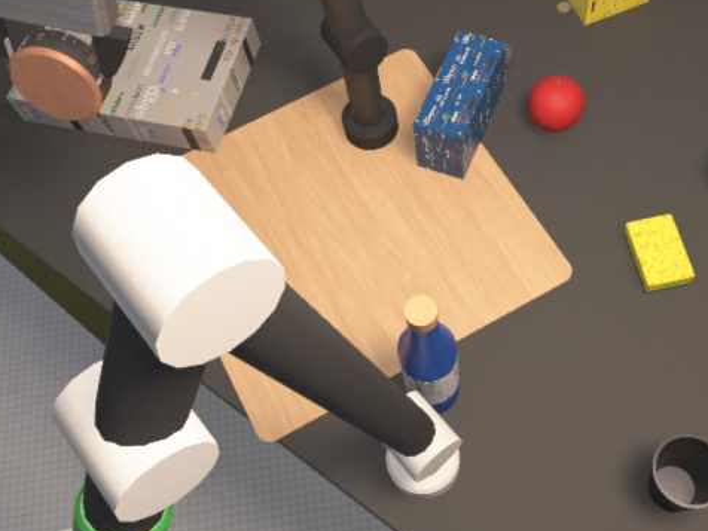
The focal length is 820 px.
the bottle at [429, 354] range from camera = 788 mm.
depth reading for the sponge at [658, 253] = 955 mm.
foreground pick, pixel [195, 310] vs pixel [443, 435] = Pixel [195, 310].
